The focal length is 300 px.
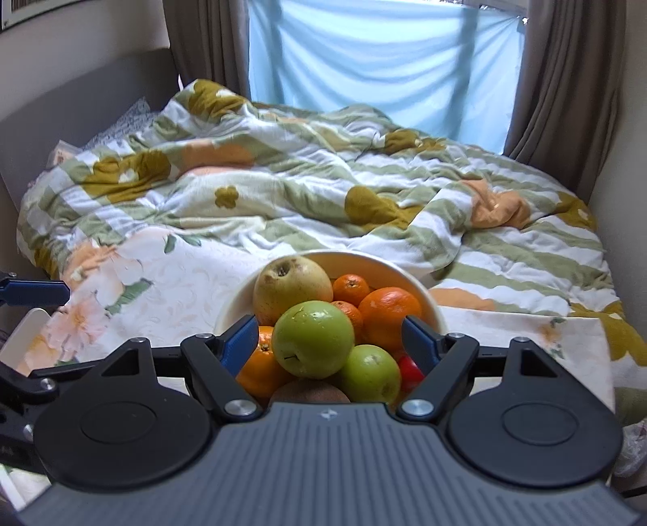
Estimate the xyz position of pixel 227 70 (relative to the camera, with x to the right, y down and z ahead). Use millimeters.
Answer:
(-485, -867, 1226)

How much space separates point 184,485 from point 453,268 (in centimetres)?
62.1

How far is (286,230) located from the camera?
2.167 feet

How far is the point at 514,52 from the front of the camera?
89.3cm

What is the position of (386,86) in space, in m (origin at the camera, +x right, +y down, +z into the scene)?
(0.272, -0.740, 1.219)

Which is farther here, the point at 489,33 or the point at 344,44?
the point at 344,44

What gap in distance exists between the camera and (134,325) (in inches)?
10.48

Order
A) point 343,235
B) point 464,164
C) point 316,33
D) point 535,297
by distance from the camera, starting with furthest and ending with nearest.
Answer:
point 316,33 → point 464,164 → point 343,235 → point 535,297

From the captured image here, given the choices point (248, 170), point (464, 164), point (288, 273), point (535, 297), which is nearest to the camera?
point (288, 273)

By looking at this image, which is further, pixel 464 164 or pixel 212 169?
pixel 464 164

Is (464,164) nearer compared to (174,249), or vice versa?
(174,249)

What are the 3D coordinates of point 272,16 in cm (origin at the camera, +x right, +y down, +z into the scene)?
(-26.7, -113.9, 114.0)

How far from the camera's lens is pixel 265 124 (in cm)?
82.8

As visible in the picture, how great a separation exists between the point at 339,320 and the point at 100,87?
144.3 centimetres

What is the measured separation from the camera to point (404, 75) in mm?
1158

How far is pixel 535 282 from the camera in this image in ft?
1.751

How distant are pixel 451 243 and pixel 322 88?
3.606 feet

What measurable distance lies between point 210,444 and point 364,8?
1465 mm

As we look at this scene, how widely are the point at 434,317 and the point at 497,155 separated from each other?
3.416 ft

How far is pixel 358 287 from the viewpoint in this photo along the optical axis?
0.269m

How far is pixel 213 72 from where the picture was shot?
1.220 metres

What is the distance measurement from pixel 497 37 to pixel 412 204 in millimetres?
941

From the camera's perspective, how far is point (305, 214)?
697 mm
